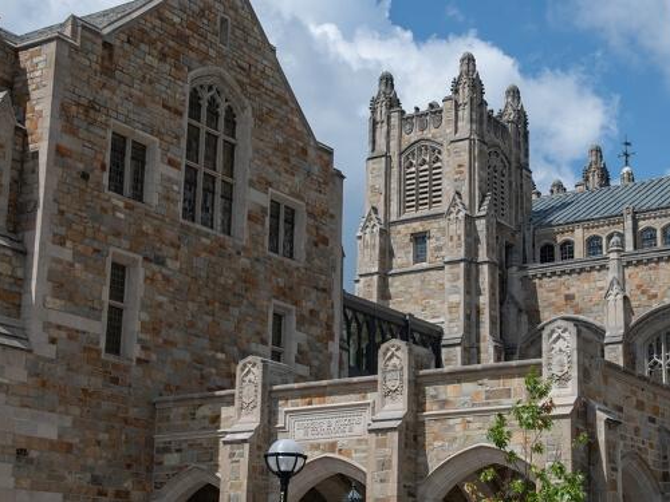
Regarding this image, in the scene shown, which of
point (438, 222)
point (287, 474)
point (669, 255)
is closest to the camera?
point (287, 474)

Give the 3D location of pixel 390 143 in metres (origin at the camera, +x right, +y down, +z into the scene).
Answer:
(2.70, -5.19, 59.86)

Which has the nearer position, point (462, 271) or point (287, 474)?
point (287, 474)

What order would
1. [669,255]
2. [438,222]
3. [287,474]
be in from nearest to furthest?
[287,474] < [669,255] < [438,222]

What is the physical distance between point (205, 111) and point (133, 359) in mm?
6180

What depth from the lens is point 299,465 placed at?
16301 millimetres

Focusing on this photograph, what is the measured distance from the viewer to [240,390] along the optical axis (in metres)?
23.8

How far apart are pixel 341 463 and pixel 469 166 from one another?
35.2 metres

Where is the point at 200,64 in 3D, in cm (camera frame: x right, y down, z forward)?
(-303, -421, 2820)

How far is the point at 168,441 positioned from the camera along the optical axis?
25277mm

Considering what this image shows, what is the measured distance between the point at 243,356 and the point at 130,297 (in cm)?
350

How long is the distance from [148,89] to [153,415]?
6.93 metres

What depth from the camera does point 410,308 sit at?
178 ft

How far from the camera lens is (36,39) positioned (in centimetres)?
2564

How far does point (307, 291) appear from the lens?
98.2 ft

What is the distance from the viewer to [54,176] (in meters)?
24.1

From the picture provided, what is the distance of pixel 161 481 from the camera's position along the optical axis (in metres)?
25.2

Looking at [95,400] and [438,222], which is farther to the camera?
[438,222]

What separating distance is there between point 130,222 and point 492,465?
29.3 ft

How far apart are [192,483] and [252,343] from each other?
4236mm

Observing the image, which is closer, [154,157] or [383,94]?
[154,157]

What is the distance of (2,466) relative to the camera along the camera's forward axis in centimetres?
2247

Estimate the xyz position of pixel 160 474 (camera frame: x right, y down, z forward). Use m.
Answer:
(-3.52, 4.51, 25.24)
